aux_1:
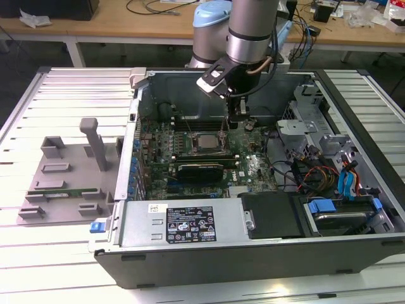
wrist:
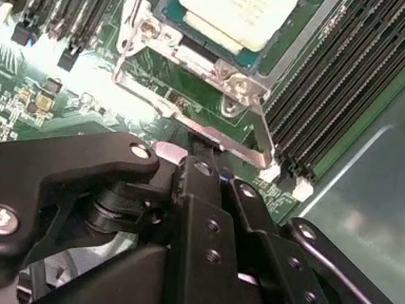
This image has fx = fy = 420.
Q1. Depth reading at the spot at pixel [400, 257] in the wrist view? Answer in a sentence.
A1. The spot at pixel [400, 257] in the wrist view sits about 16.1 centimeters away.

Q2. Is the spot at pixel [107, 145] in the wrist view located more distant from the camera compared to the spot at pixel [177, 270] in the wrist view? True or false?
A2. True

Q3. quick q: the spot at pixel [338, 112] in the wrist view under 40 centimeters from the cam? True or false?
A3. True

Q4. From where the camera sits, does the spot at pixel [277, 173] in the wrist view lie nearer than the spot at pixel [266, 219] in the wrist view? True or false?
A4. False

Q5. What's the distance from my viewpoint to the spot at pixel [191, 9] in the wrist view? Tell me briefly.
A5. About 17.5 centimeters from the camera.

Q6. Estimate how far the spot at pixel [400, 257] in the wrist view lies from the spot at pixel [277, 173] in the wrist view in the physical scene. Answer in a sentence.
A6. I'd say 6.3 centimeters.

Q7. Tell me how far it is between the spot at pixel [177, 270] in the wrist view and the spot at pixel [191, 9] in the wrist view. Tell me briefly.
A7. Somewhere around 12.9 centimeters.

